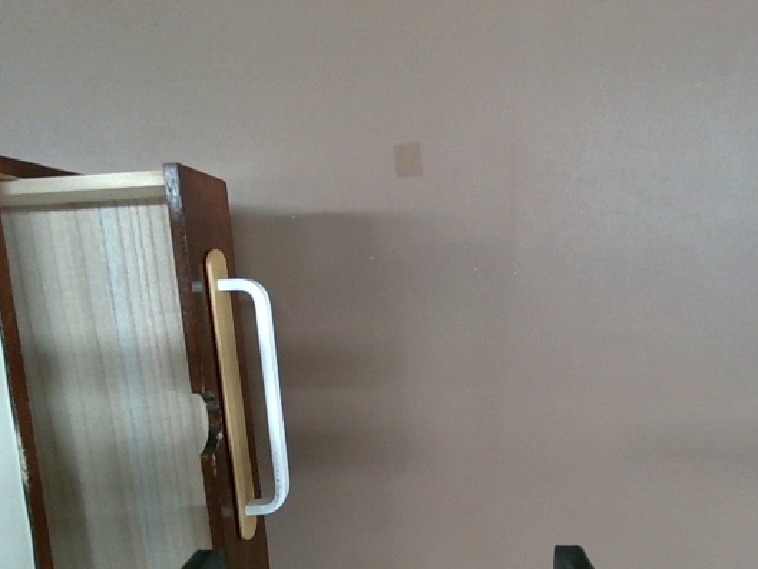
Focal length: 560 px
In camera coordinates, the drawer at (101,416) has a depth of 17 in.
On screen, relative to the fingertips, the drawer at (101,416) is higher.
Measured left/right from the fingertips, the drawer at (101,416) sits 9 in to the left.
